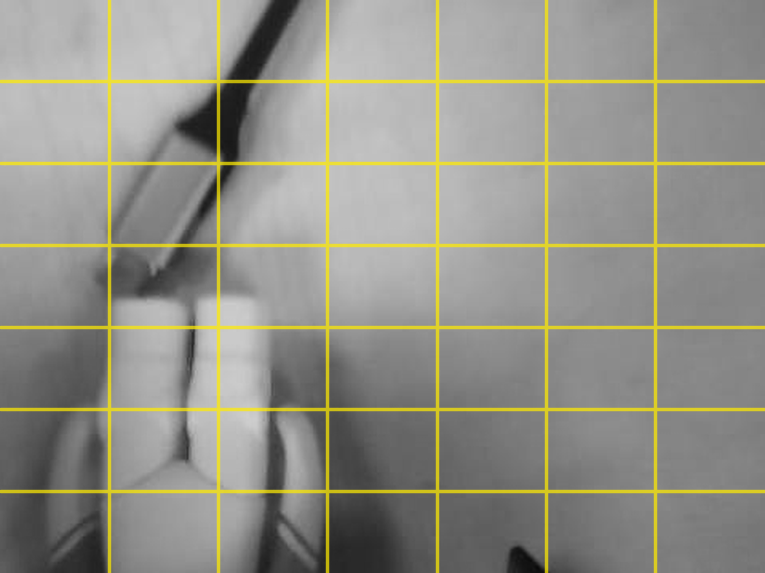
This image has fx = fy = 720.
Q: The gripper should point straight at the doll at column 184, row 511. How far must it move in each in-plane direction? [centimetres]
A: 0.6 cm to the left; 0.4 cm up
